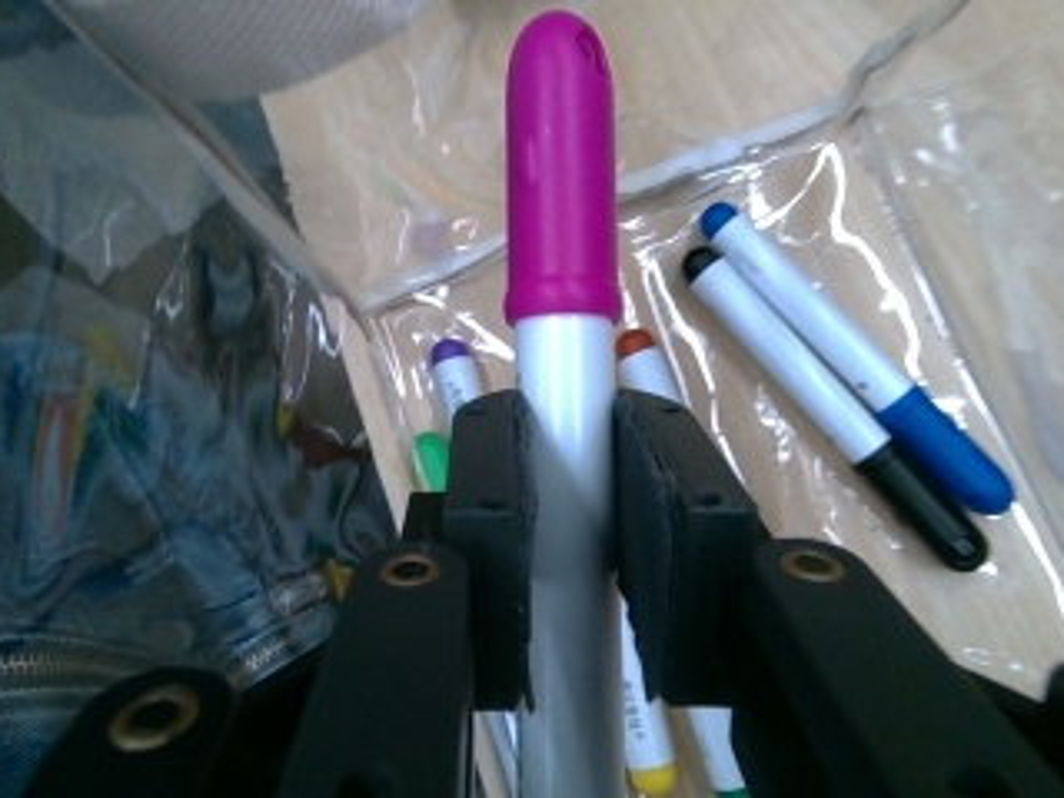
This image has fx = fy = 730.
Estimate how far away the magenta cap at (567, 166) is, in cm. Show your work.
Actual size ~ 1.7 cm
Edges: (505, 168), (612, 165)
Size in the image = sqrt((612 - 505)**2 + (168 - 165)**2) = 107 px
Distance = focal length * actual size / size in the image = 730 * 1.7 / 107 = 11.6 cm
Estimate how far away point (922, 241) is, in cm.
25.4
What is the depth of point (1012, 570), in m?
0.232
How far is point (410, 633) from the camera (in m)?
0.062
